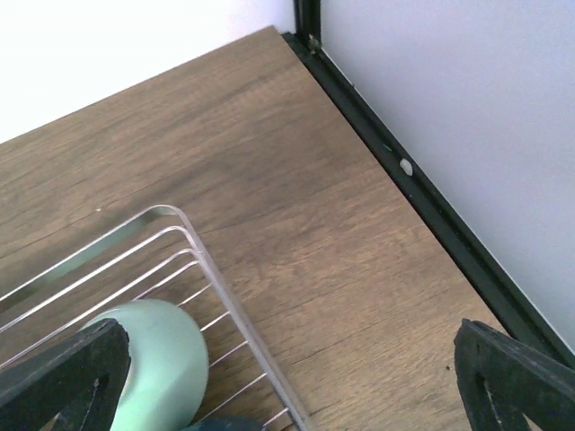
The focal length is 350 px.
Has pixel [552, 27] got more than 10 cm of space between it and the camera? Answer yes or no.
Yes
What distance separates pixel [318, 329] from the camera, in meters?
That's 0.313 m.
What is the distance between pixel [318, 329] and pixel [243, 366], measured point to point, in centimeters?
Approximately 7.3 cm.
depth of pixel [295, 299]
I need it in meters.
Approximately 0.327 m.
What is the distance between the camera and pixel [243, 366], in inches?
The depth is 12.1 in.
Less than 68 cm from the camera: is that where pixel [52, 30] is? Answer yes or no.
Yes
